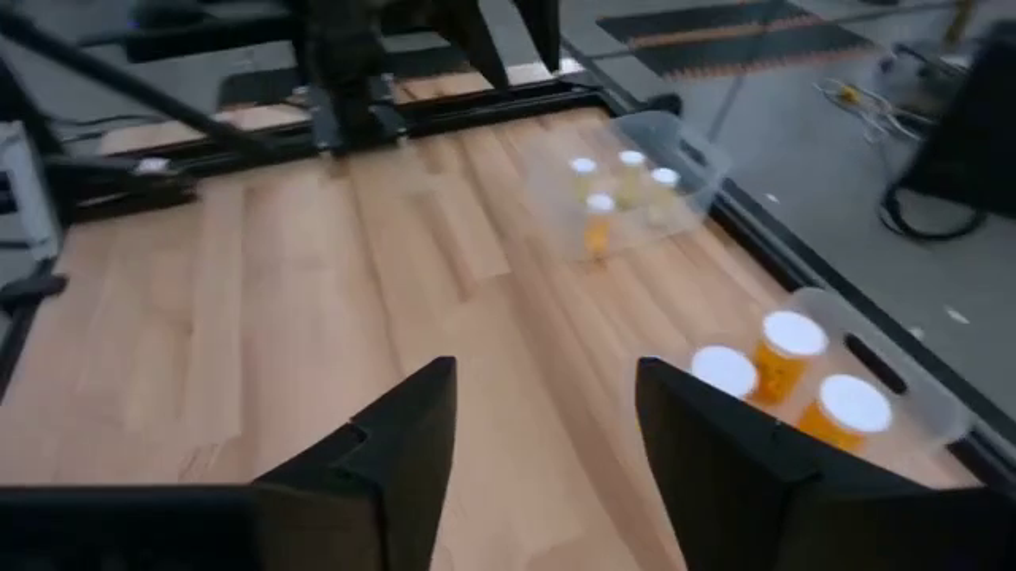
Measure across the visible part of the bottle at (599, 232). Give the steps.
True span ≈ 7.1 cm
Edge pixels: (598, 258), (601, 194)
Span in the image = √((601 - 598)² + (258 - 194)²) = 64 px
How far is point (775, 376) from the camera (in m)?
0.408
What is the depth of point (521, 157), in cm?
70.9
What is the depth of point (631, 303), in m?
0.515
